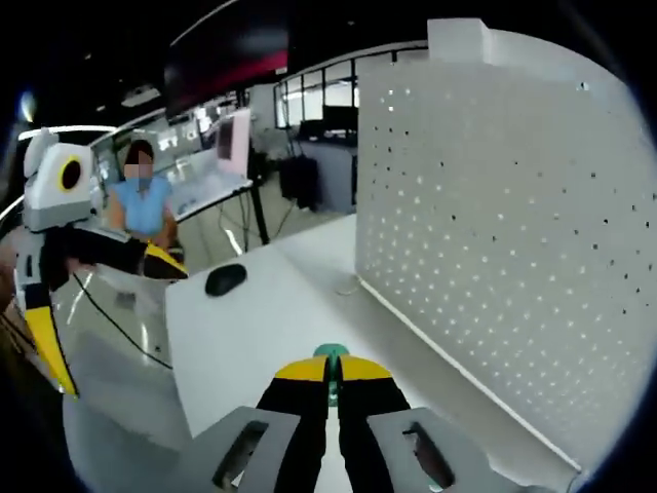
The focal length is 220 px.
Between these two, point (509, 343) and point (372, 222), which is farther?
point (372, 222)

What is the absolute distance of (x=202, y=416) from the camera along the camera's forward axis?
0.666ft

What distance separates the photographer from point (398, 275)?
32.3cm

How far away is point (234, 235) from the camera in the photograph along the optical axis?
2.16 metres

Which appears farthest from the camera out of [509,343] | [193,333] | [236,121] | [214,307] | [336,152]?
[336,152]

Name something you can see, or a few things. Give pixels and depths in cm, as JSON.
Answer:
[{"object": "mouse", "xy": [225, 278], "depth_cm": 40.9}]

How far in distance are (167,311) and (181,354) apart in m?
0.12

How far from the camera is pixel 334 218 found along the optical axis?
2456mm

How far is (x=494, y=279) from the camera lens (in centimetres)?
18.5

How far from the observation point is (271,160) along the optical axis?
403.3 centimetres

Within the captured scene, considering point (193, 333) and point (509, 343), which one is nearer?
point (509, 343)

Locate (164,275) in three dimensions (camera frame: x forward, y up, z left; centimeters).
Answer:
(15.5, -1.9, 15.3)

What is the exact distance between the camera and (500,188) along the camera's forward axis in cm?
15.0

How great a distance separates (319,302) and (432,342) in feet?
0.69

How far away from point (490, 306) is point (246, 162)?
2.209 ft

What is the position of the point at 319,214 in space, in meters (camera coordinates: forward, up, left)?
(2.530, 0.473, 0.148)

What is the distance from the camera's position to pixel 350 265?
472 millimetres

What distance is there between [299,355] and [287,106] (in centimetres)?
605.0
